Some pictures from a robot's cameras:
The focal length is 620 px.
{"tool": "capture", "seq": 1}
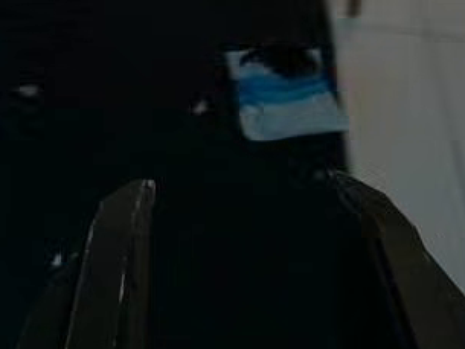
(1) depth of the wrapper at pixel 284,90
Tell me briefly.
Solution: About 102.3 centimetres.
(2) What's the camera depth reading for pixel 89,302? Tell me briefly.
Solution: Around 7.5 centimetres.
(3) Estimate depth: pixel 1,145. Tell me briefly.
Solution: Close to 91.5 centimetres.
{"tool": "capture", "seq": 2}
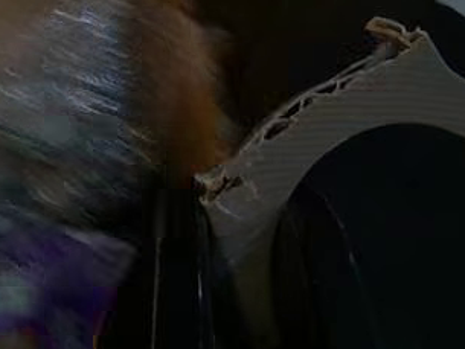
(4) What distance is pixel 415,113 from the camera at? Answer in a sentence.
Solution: The depth is 9.1 centimetres.
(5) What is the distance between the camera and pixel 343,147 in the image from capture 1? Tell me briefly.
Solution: 98.8 centimetres or so.
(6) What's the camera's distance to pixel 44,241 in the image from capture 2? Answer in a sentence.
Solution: It's 26.1 centimetres away.
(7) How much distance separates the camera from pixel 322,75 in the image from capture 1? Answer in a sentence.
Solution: Its depth is about 104.9 centimetres.
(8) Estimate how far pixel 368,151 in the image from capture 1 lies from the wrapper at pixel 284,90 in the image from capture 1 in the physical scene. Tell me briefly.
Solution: ~16.5 centimetres
